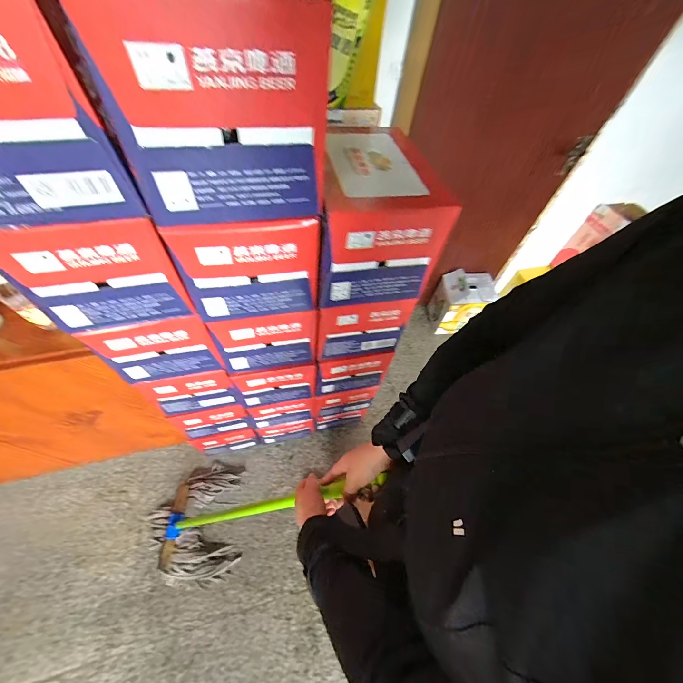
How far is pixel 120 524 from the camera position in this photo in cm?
117.7

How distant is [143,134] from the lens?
0.328 m

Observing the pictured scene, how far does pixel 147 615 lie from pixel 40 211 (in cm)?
134.9

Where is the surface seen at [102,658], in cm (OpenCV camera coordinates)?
(-79.0, 104.8, 98.1)

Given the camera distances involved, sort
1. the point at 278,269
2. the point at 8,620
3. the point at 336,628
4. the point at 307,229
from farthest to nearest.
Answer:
the point at 8,620 > the point at 278,269 > the point at 307,229 > the point at 336,628

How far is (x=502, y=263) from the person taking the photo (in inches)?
73.70

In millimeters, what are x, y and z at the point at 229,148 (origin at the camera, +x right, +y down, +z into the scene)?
(-135, -232, 356)

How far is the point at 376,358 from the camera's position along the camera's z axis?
913 mm

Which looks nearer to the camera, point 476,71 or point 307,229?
point 307,229

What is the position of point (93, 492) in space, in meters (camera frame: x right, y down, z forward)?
(-1.031, 0.628, 1.231)

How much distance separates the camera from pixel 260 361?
791mm

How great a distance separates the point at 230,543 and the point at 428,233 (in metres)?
1.318

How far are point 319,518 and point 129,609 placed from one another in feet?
3.831

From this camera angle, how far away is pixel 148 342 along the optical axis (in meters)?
0.649

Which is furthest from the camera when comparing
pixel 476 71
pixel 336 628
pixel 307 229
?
pixel 476 71

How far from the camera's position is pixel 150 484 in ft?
4.160

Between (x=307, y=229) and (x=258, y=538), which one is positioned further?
(x=258, y=538)

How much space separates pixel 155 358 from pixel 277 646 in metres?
1.083

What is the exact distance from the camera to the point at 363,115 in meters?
0.734

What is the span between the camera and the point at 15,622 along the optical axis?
1008mm

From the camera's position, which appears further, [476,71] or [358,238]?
[476,71]

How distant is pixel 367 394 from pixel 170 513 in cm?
93.2

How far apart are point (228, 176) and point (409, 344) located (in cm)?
153.2
